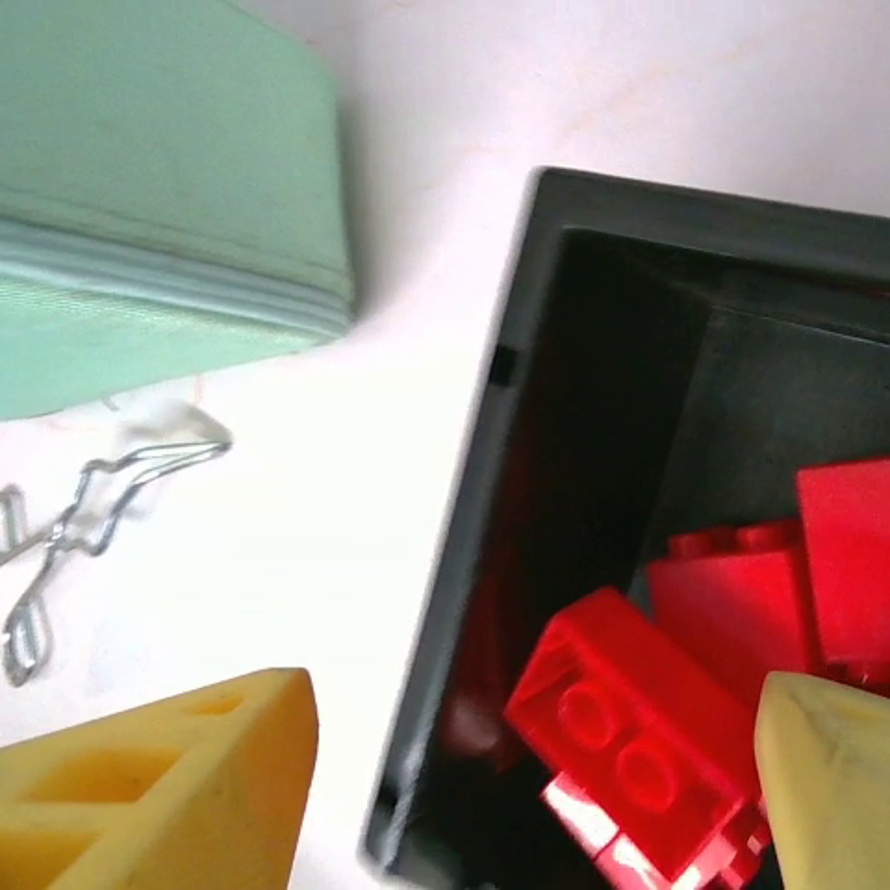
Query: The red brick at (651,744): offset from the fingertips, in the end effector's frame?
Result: Right by 2.2 cm, then down by 4.1 cm, then forward by 3.0 cm
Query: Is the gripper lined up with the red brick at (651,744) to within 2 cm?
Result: No
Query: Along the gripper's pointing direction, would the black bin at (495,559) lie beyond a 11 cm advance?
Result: No
